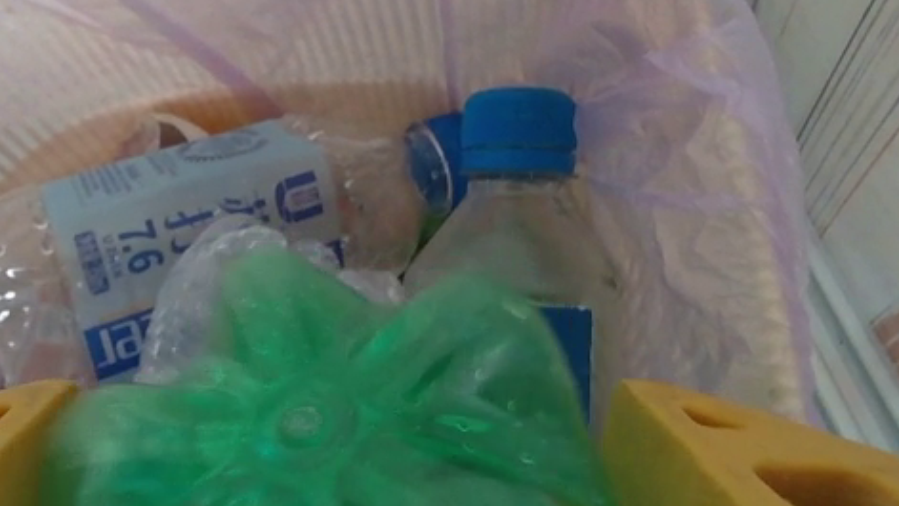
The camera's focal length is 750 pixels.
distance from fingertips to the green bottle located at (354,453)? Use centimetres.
1.2 cm
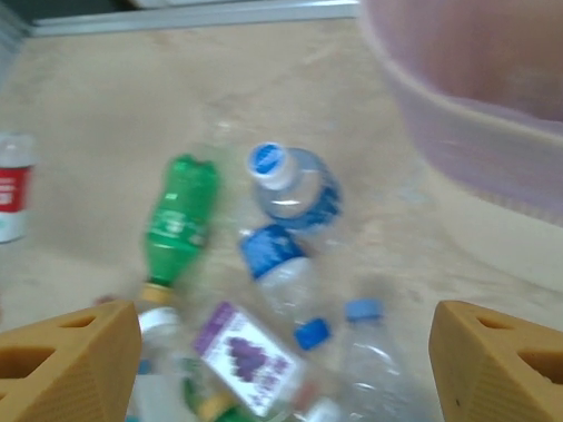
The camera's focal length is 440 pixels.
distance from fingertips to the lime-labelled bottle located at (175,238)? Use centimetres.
37.5 cm
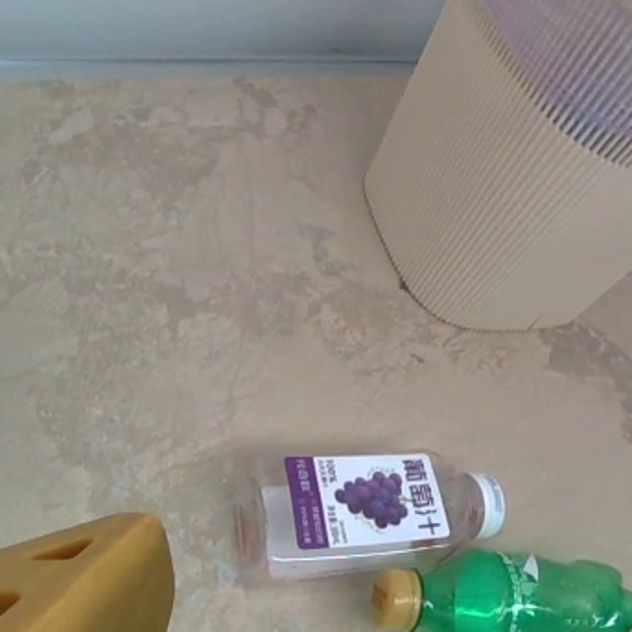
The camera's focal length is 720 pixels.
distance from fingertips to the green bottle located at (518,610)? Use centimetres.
32.2 cm
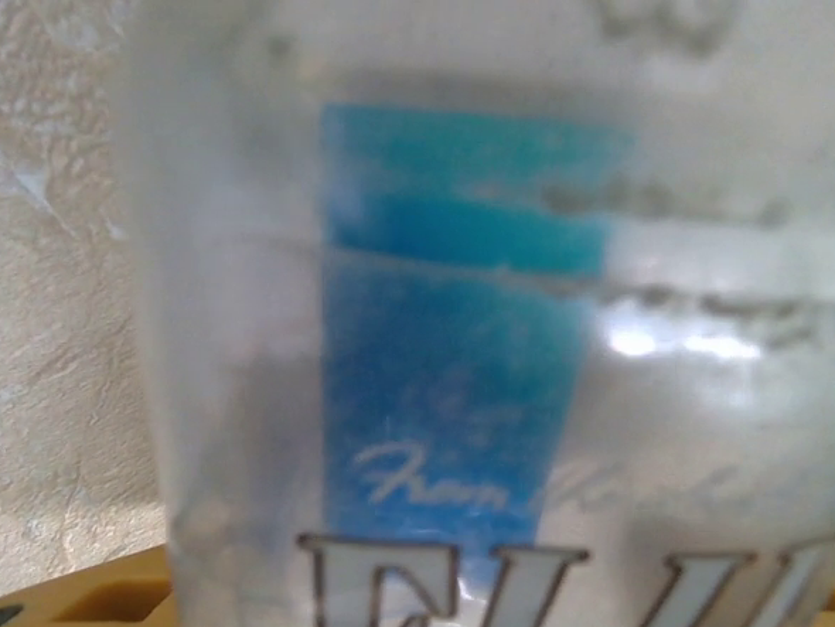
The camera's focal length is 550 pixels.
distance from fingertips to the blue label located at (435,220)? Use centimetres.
5.4 cm
